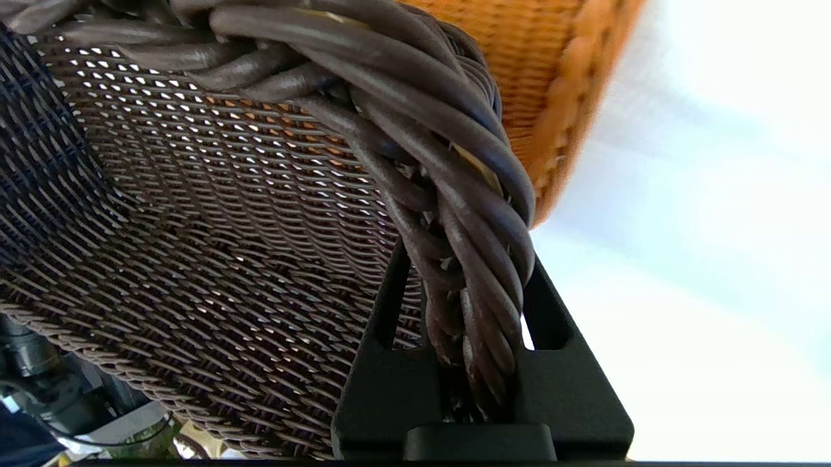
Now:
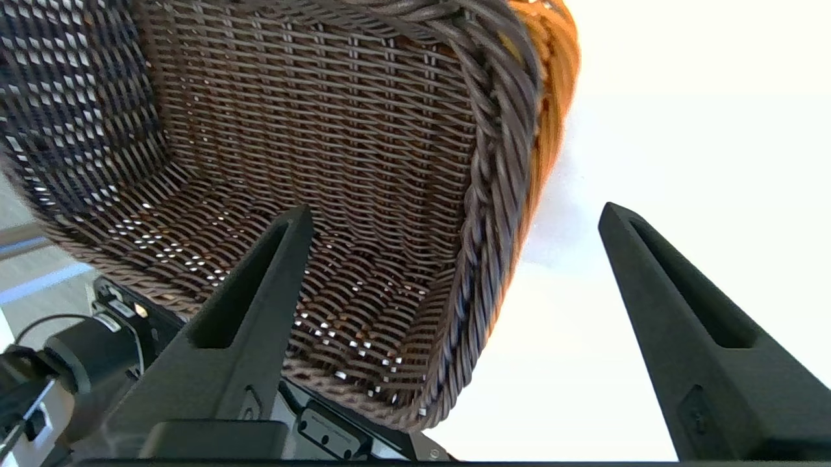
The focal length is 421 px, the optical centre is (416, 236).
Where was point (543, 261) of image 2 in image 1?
[600, 146]
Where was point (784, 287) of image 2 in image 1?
out of view
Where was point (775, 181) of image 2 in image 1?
out of view
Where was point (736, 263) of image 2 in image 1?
[811, 142]
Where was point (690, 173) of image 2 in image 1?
[775, 42]
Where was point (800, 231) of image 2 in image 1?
out of view
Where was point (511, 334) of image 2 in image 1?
[558, 223]
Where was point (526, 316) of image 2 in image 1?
[575, 204]
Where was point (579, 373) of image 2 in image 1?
[623, 263]
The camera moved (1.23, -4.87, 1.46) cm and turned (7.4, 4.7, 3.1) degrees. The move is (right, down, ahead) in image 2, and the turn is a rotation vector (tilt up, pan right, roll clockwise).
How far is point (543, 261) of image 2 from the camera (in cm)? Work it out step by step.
In image 1: (600, 146)
Lens distortion: small
Corrected for the turn = (600, 146) rotated by (-7.4, -4.7, -3.1) degrees = (554, 195)
Shift in y = 195 − 261 = -66 px
Pixels from centre = 195 − 236 = -41 px
Depth = (focal length × move down − pixels from centre × move ahead) ÷ shift = (421 × (-4.87) − (-41) × 1.46) ÷ (-66) = (-2050.27 − (-59.86)) ÷ (-66) = -1990.41 ÷ (-66) = 30.2 cm
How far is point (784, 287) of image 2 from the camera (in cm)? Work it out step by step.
In image 1: out of view, so can't triangulate
Depth by eye ≈ 24.1 cm
